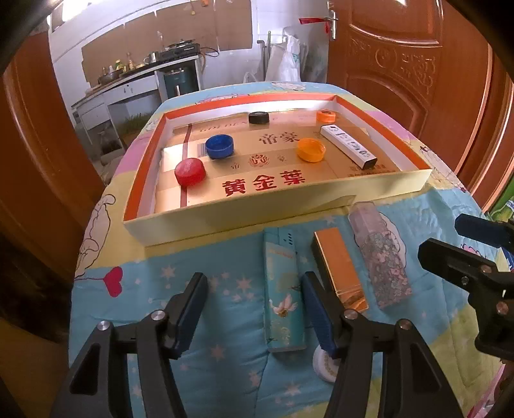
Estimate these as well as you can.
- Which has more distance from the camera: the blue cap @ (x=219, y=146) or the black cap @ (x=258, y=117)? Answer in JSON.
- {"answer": "black cap"}
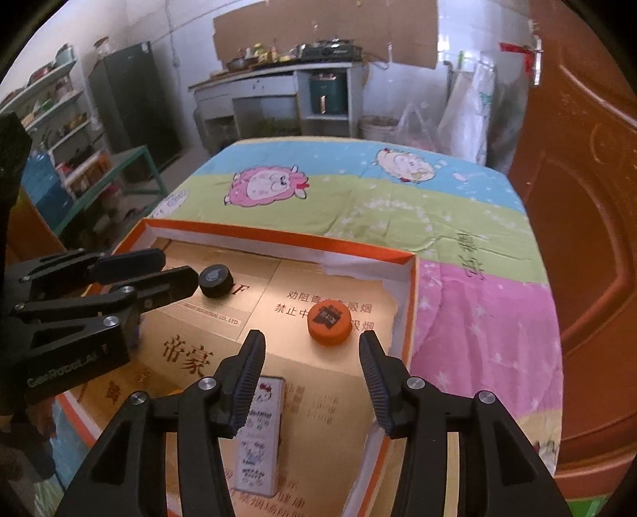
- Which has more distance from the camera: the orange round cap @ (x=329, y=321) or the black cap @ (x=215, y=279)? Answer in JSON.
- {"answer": "black cap"}
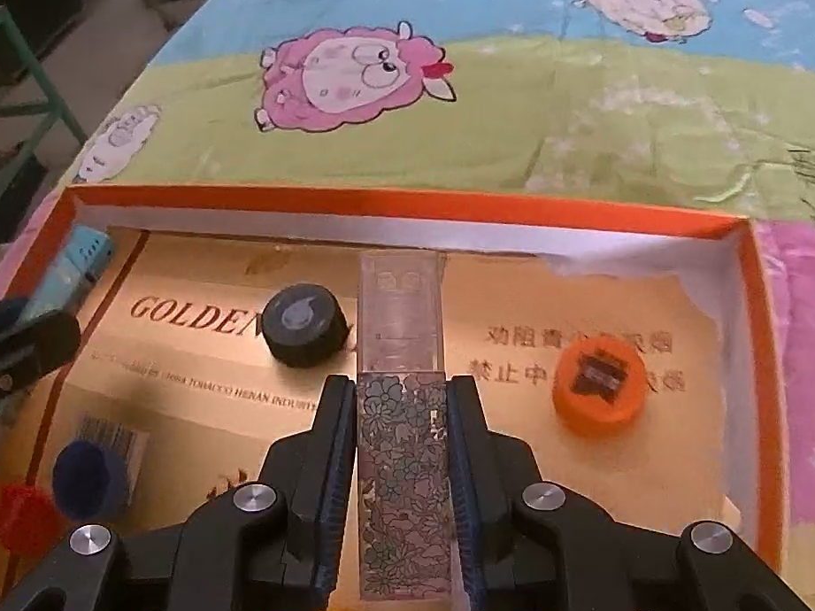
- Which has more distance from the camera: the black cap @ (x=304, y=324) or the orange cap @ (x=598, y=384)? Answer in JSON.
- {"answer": "black cap"}
